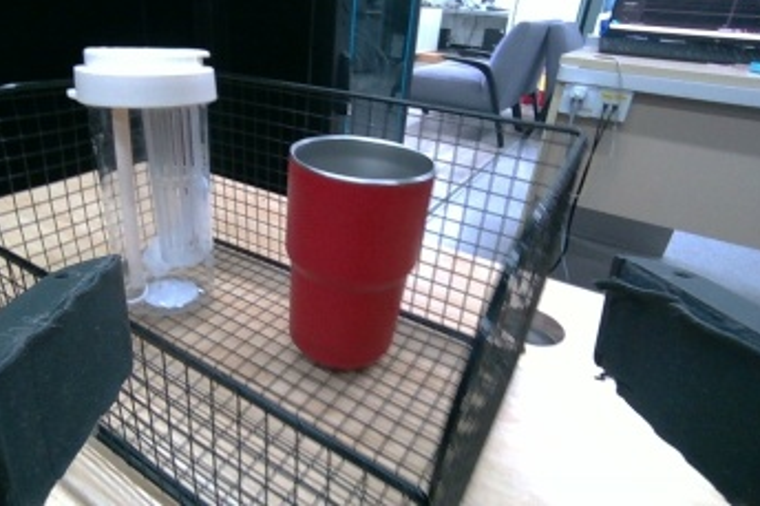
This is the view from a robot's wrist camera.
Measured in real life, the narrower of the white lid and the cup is the white lid.
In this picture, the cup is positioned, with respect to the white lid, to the right.
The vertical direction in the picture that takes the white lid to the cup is down.
